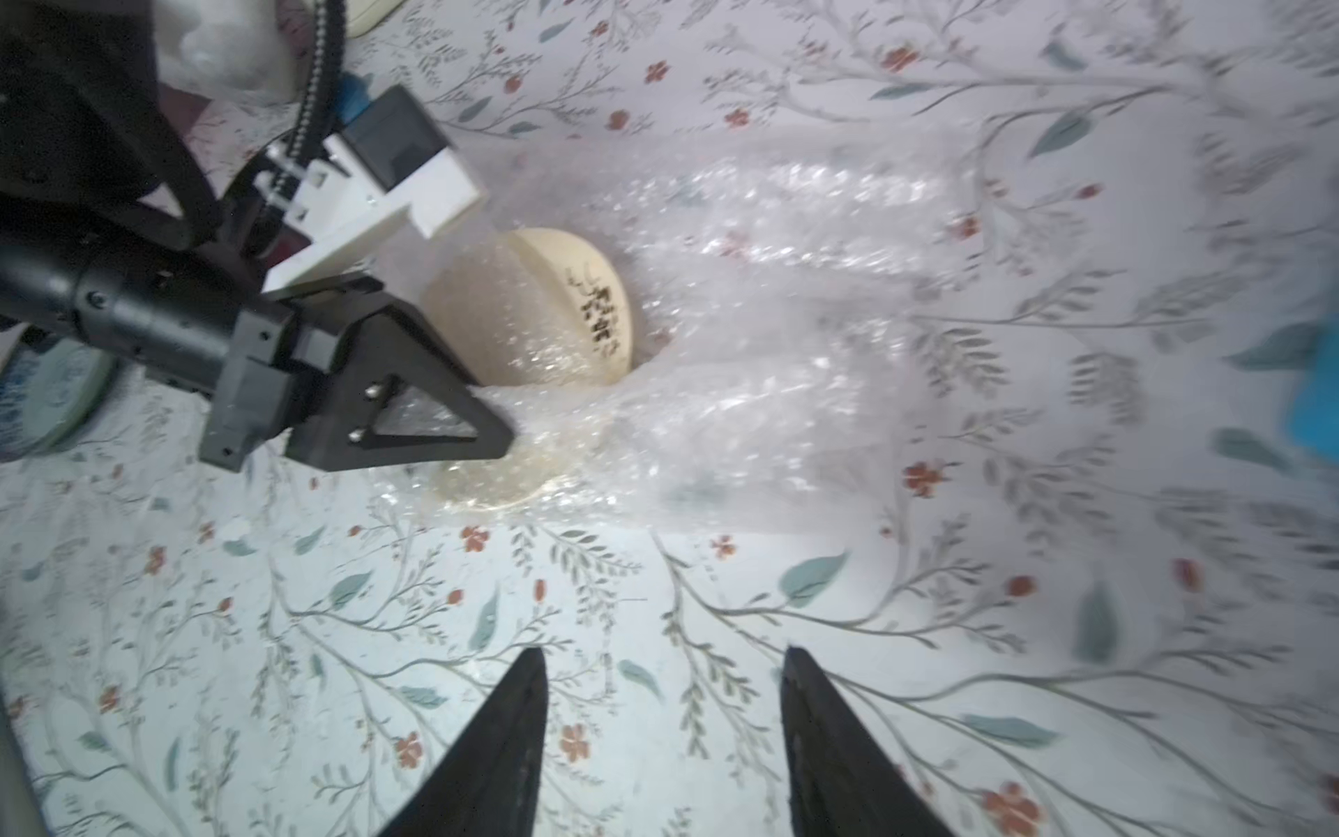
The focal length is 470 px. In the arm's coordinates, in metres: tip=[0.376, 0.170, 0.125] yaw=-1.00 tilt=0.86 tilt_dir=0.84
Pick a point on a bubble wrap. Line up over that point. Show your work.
Bubble wrap: pixel (774, 239)
Spot straight below the gripper: (746, 637)
Gap right in the picture ≈ 0.024 m
Gap up in the picture ≈ 0.180 m
Picture right, in the arm's axes = (cos(yaw), sin(yaw)) = (cos(-1.00), sin(-1.00)) = (0.540, -0.841)
Picture up, in the arm's axes = (-sin(yaw), cos(yaw)) = (0.841, 0.540)
Move = gap right × picture right + gap up × picture up = 0.024 × (0.540, -0.841) + 0.180 × (0.841, 0.540) = (0.164, 0.077) m
New position = tip + move = (0.376, 0.170) + (0.164, 0.077) = (0.540, 0.247) m
Distance to move = √(0.164² + 0.077²) = 0.181 m
Lined up already (within 0.02 m)? 0.181 ≥ 0.02, so no
